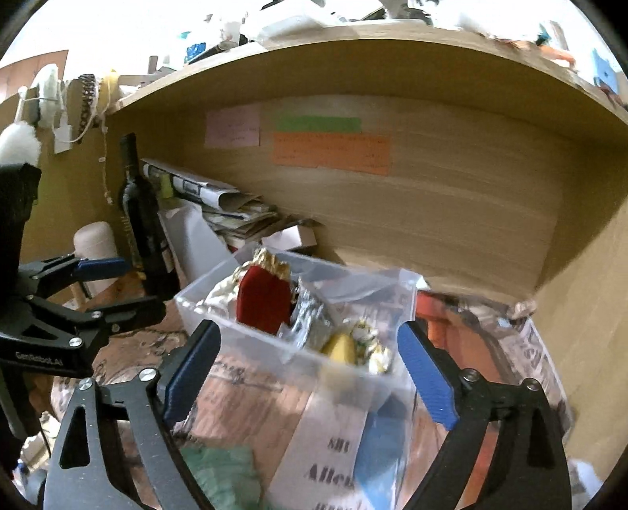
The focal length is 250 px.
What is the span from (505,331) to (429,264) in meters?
0.19

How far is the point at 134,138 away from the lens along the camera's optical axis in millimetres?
276

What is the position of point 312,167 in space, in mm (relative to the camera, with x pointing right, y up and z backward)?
(-3, 152, -407)

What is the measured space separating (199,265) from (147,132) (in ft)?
1.06

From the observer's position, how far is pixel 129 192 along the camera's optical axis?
295 mm

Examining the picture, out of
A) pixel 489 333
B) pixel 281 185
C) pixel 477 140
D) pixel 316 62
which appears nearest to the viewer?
pixel 316 62

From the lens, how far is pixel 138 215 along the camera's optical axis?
1.018ft

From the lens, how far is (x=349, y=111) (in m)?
0.34

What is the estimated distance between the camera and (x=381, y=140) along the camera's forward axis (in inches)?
13.52

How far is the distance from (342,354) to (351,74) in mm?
308

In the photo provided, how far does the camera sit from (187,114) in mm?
450

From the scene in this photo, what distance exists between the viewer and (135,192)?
300mm

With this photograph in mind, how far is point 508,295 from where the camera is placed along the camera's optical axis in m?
0.34

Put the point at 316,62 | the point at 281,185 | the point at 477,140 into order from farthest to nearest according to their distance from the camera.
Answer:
1. the point at 281,185
2. the point at 477,140
3. the point at 316,62

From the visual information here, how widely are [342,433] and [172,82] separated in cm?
41.9

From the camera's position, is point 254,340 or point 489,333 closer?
point 254,340

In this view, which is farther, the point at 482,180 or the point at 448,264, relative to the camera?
the point at 448,264

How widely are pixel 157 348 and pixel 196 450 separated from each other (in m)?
0.16

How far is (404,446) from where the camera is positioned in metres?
0.17

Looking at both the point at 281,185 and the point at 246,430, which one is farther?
the point at 281,185

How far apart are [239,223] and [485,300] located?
44.5 cm

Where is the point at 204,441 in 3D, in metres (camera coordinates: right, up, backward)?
(-0.102, -0.176, -0.164)

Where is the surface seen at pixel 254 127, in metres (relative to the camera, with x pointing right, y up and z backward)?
(-0.113, 0.244, -0.414)
